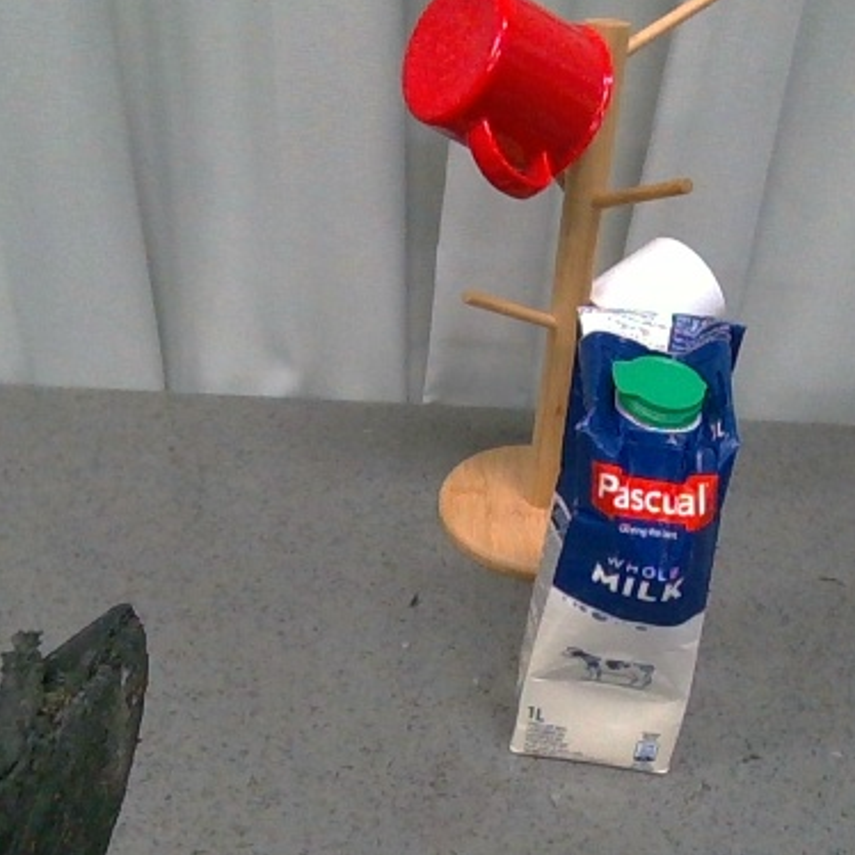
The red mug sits 32.9 centimetres from the gripper's fingertips.
